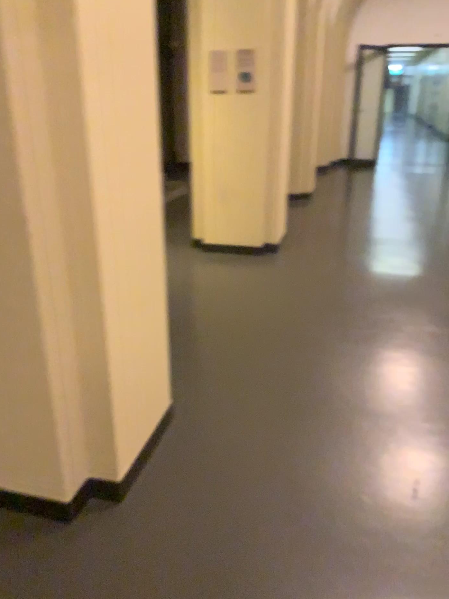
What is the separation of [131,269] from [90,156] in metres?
0.53

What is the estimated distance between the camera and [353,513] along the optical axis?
6.11 feet

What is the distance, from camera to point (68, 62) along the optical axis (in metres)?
1.42

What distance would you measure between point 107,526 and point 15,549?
296mm

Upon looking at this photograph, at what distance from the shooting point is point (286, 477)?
2.03 m

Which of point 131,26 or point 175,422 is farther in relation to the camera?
point 175,422

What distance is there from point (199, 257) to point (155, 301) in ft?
8.65

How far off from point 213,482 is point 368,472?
2.01 ft

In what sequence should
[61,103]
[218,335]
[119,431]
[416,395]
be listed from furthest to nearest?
[218,335]
[416,395]
[119,431]
[61,103]

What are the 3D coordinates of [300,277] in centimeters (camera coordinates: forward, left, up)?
(422, -62, 18)

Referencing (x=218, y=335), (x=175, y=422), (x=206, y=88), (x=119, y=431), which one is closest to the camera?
(x=119, y=431)

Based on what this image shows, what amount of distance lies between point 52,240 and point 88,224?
0.13m

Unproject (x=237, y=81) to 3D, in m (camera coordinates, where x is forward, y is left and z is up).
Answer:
(4.29, -0.11, 1.80)

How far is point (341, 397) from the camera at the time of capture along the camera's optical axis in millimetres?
2568

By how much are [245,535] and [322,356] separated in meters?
1.37

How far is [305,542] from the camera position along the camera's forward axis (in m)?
1.74

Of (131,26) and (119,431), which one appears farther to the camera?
(119,431)

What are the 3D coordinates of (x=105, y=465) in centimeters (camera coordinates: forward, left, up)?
(187, 43, -59)

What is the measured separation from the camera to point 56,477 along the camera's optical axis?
70.3 inches

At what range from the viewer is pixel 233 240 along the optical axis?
15.6 feet

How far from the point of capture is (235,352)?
9.91ft

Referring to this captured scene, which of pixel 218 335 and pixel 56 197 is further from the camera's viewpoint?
pixel 218 335

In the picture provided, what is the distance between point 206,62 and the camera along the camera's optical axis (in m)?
4.26
